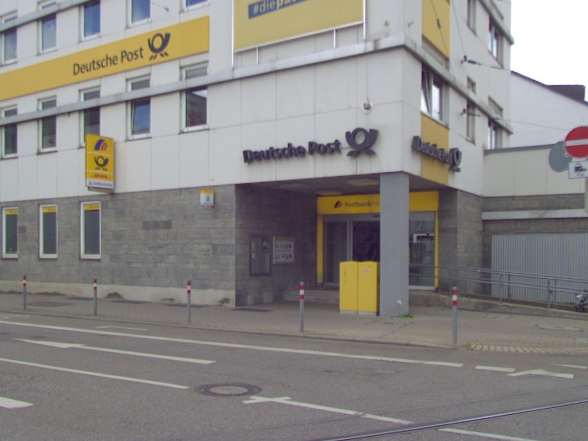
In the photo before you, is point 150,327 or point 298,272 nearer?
point 150,327

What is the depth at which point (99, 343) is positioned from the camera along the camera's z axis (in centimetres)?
1029

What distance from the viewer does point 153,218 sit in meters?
18.3

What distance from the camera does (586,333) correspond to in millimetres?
11916

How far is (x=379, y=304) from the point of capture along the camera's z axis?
14695mm

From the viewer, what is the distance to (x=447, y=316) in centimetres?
1466

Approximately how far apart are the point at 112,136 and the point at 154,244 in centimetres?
391

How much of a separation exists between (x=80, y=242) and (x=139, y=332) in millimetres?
9198

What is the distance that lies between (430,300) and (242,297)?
5.31 meters

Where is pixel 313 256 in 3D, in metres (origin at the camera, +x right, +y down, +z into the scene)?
(0.67, 1.22, 20.56)

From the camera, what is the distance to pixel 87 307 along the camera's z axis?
17345 millimetres

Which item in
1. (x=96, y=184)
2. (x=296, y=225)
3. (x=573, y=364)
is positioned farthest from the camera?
(x=296, y=225)

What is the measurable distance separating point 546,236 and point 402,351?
488 inches

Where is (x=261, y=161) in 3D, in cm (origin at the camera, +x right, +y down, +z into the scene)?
(-92, -156, 1633)

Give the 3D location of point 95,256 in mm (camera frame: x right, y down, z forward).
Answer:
(-6708, 1187, 19646)

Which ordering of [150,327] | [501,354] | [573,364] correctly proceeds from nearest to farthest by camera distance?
[573,364] → [501,354] → [150,327]

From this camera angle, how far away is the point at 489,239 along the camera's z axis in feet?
69.2

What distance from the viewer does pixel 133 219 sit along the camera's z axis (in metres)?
18.7

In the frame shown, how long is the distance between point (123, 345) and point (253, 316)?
491cm

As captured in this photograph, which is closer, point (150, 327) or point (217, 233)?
point (150, 327)

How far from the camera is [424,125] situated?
15733 millimetres

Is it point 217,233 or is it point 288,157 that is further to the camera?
point 217,233

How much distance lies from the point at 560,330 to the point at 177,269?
10.4 m
